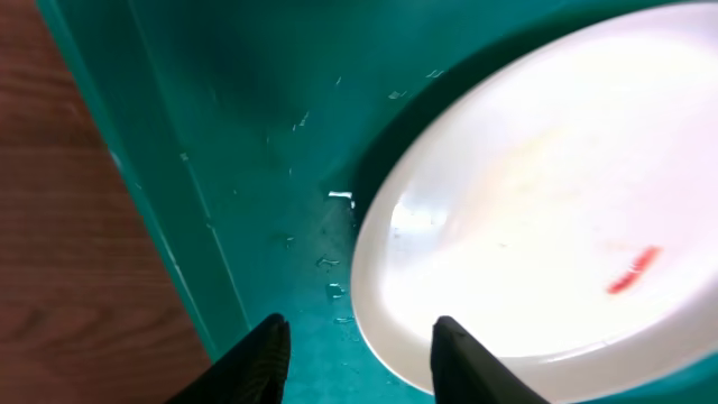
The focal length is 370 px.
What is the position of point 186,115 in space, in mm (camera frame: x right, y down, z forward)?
(-57, -29, 118)

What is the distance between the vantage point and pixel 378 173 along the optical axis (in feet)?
0.433

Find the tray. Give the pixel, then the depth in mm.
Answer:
(235, 168), 130 mm

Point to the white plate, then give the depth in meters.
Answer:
(539, 225), 0.137 meters

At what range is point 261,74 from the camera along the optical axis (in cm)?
11.3

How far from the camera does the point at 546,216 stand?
135 millimetres

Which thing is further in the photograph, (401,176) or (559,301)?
(559,301)

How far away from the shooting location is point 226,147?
0.411 feet

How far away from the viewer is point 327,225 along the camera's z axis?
0.145m

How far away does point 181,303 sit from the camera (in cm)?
16.9

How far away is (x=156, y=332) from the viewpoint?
0.591 feet

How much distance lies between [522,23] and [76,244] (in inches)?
7.18

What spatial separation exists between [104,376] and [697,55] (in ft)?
0.958

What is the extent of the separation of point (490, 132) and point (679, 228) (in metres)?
0.095

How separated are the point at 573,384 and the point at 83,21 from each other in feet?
0.820

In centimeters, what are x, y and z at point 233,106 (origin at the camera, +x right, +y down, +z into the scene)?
(-4.1, -3.2, 11.8)

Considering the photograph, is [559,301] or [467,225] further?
[559,301]

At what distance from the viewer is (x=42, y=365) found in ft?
0.623

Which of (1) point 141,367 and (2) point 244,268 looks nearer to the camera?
(2) point 244,268
